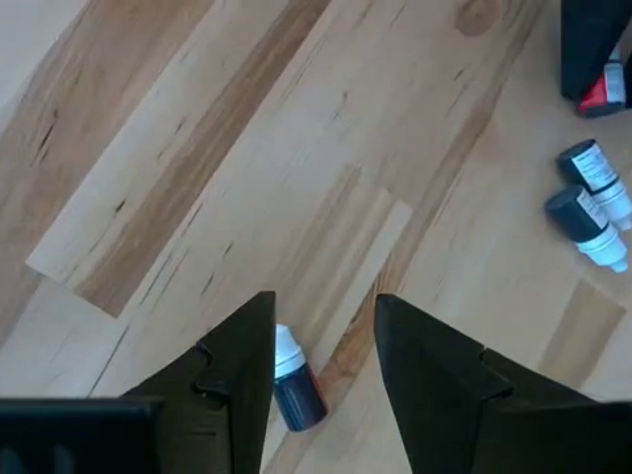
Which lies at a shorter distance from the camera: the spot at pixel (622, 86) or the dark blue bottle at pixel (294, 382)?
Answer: I'd say the dark blue bottle at pixel (294, 382).
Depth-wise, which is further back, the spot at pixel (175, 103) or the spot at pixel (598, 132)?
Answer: The spot at pixel (598, 132) is further.
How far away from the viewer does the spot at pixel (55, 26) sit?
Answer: 18.0 centimeters or so.
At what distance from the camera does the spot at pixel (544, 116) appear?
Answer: 23.0 centimeters or so.
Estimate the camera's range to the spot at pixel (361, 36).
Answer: It's roughly 21.2 centimeters from the lens.
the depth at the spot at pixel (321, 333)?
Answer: Depth: 19.4 centimeters.
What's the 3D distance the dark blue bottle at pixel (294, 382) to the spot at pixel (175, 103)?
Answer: About 13.2 centimeters, straight-line.
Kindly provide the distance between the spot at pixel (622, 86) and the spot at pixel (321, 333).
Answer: The distance is about 19.5 centimeters.
